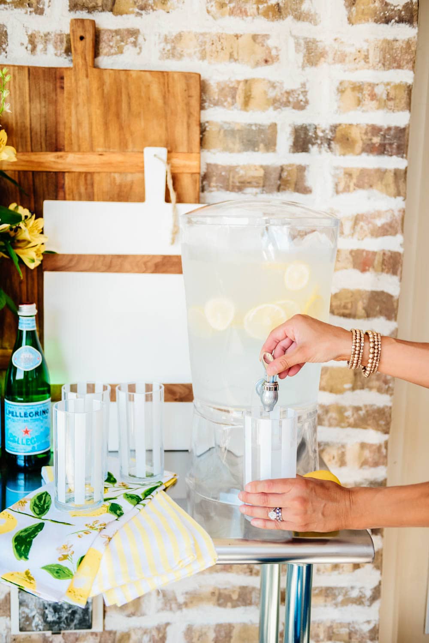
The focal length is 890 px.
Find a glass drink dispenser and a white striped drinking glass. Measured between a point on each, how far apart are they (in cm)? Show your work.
Glass drink dispenser: at (238, 321), depth: about 132.3 cm
White striped drinking glass: at (78, 453), depth: about 126.1 cm
Difference across the image: about 29.4 cm
Depth difference = 132.3 - 126.1 = 6.2 cm
Total distance = sqrt(difference across the image^2 + depth difference^2) = sqrt(29.4^2 + 6.2^2) = 30.0 cm
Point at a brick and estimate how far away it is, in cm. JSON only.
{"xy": [220, 48], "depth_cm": 154.1}
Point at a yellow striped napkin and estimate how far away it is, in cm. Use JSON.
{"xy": [143, 553], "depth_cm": 119.0}
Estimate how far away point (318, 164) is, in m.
1.581
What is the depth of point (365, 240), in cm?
160.1
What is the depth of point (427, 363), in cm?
133.3
